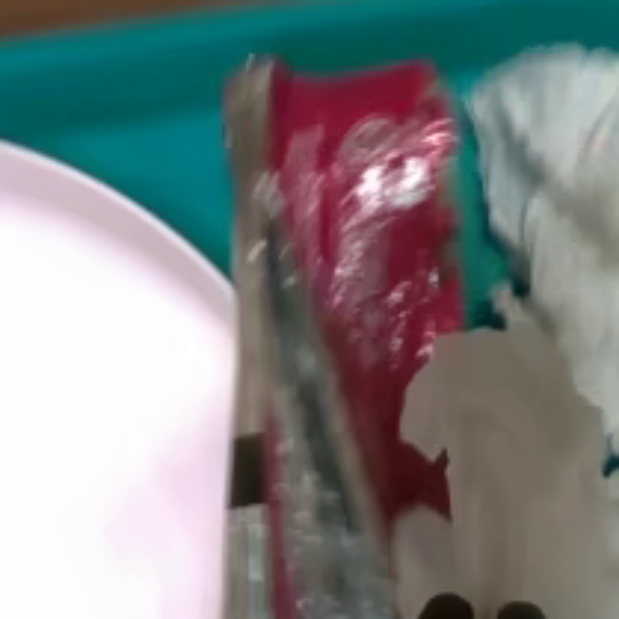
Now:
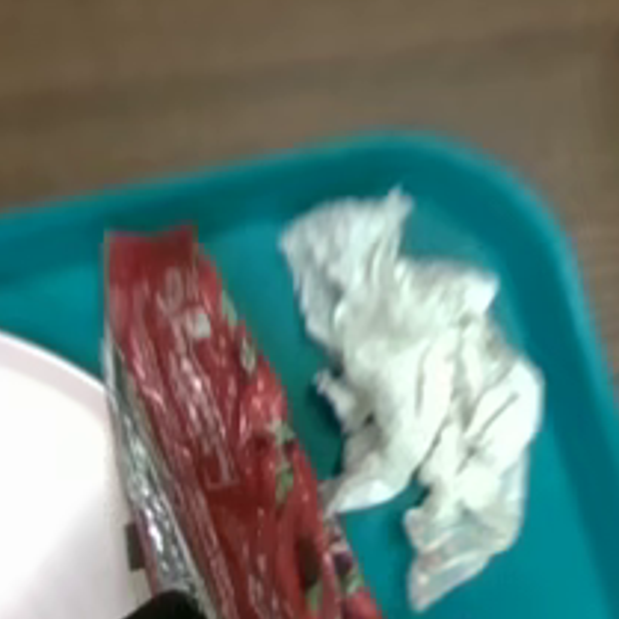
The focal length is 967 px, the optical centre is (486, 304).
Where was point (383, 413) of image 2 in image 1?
[576, 351]
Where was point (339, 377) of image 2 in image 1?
[522, 295]
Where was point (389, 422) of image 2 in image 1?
[582, 364]
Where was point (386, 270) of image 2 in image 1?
[610, 155]
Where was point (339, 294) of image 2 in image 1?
[538, 181]
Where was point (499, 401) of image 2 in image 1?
out of view
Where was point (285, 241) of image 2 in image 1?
[475, 98]
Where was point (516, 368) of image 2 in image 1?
out of view
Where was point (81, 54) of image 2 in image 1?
out of view
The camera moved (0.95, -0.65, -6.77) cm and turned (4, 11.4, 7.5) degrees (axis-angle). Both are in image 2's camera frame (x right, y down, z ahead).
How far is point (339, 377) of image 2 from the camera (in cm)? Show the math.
In image 1: (522, 295)
Lens distortion: small
With the camera's turn undone = (522, 295) rotated by (-4, -11.4, -7.5) degrees = (332, 371)
Shift in x = 332 - 339 = -7 px, too small to triangulate
Depth ≈ 23.7 cm
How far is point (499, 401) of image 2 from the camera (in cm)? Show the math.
In image 1: out of view, so can't triangulate
Depth ≈ 23.1 cm
